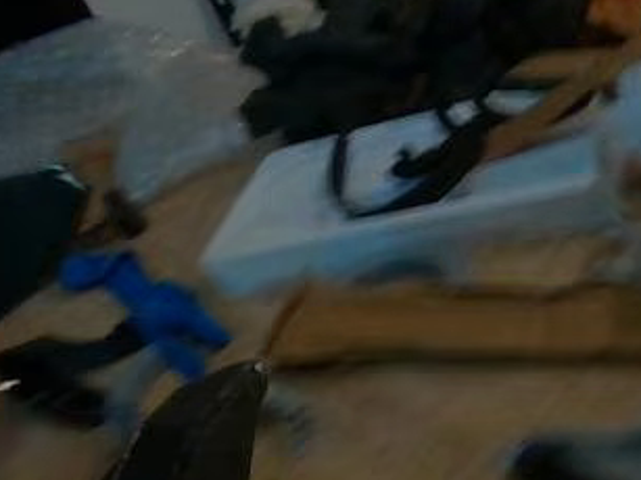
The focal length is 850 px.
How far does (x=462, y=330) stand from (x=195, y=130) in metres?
0.284

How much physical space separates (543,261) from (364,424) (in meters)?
0.093

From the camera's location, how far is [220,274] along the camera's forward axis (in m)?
0.387

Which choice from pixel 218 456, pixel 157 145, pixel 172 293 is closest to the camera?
pixel 218 456

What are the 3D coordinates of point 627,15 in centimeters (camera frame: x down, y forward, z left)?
(-12.5, 45.8, -17.0)

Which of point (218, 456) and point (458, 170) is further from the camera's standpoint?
point (458, 170)

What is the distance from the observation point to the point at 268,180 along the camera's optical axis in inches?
17.51

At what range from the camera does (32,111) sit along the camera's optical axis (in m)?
0.567

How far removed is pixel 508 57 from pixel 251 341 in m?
0.204

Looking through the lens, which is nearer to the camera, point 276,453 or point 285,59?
point 276,453

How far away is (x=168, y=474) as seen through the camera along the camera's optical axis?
8.2cm

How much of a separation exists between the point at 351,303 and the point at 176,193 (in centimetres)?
22.9

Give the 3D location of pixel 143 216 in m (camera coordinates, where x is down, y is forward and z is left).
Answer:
(-0.014, 0.515, 0.102)

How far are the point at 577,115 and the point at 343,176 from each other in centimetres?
11.3

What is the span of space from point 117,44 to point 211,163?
0.103 m

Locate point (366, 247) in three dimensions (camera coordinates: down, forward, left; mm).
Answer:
(3, 352, -19)

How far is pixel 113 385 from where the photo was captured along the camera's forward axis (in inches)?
13.98

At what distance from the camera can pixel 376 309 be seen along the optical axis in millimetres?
320

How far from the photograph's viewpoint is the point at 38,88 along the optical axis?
563 millimetres

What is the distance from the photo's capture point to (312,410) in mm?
293

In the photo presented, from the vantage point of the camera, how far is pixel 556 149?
1.147 ft

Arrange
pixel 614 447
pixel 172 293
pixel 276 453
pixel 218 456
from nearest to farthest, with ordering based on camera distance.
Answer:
pixel 218 456 → pixel 614 447 → pixel 276 453 → pixel 172 293
